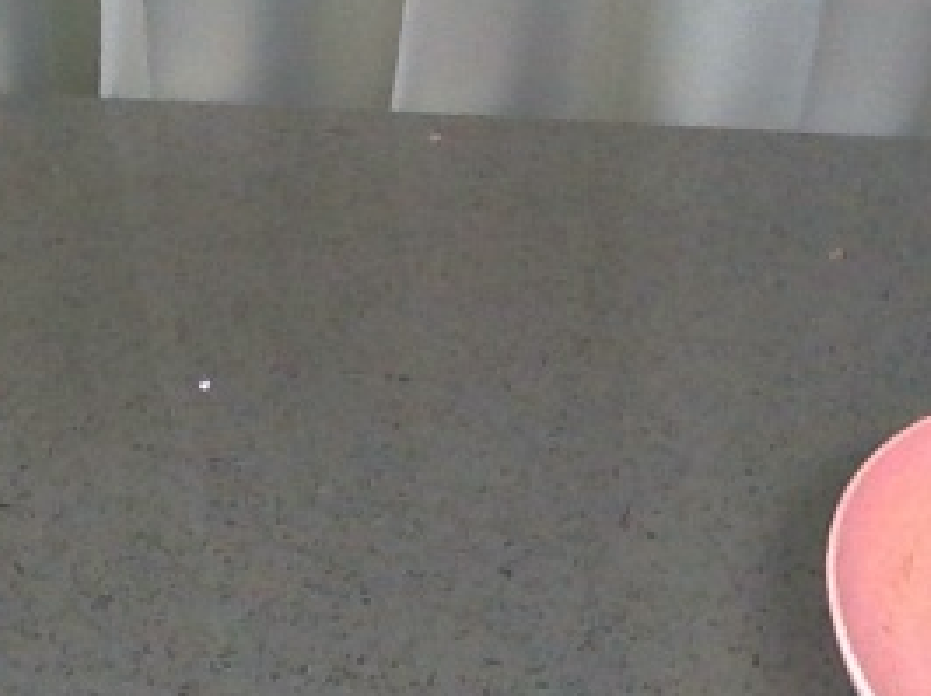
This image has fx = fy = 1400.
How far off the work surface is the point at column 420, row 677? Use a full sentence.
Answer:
The point at column 420, row 677 is 0.0 cm above the work surface.
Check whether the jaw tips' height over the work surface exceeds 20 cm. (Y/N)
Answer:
Y
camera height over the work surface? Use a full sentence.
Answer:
The lens's height over the work surface is 31.1 cm.
